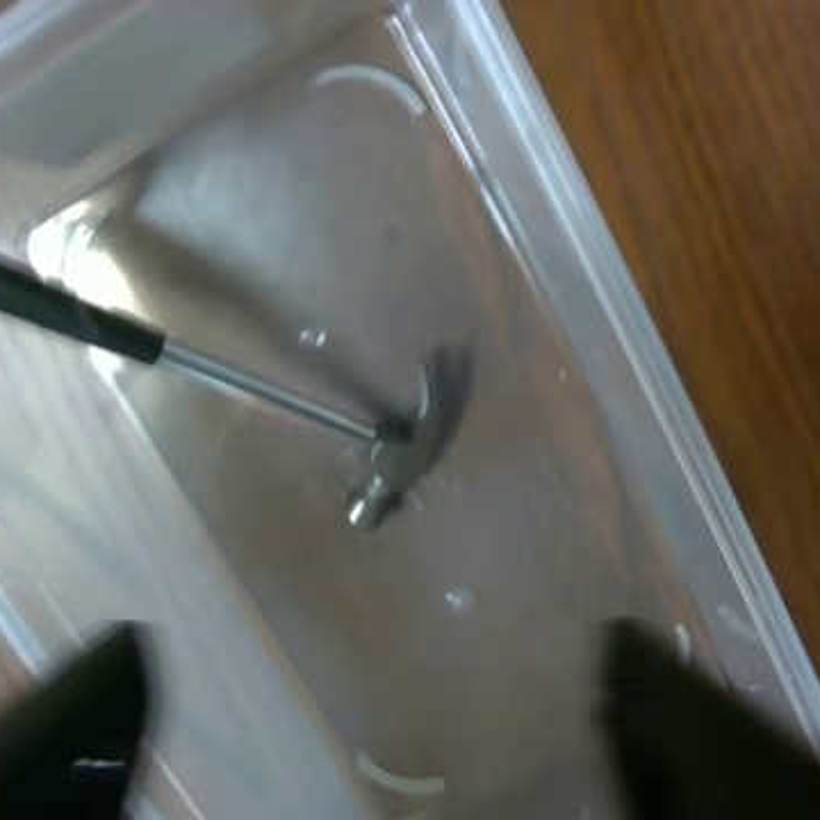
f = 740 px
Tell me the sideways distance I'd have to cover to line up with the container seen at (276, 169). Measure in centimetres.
3.3 centimetres left
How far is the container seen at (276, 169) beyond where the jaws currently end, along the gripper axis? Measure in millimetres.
201 millimetres
